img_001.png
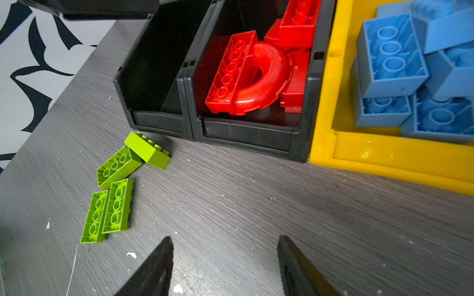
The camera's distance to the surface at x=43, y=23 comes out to 458 mm.
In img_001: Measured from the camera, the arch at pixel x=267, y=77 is 169 mm away.
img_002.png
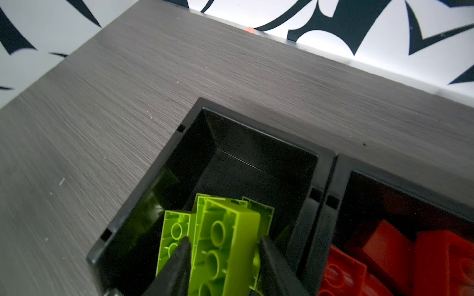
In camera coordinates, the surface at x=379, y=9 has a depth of 224 mm.
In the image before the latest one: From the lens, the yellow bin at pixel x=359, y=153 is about 120 mm away.
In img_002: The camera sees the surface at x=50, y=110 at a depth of 294 mm.
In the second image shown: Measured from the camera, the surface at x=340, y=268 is 117 mm away.
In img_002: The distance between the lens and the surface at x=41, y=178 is 237 mm.
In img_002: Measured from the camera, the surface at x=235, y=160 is 206 mm away.
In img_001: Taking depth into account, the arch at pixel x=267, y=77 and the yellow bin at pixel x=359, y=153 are 103 mm apart.
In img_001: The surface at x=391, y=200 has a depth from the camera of 135 mm.
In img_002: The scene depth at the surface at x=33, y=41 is 356 mm.
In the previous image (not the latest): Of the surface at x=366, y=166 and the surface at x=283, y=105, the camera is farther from the surface at x=283, y=105.
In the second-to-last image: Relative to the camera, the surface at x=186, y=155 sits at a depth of 229 mm.
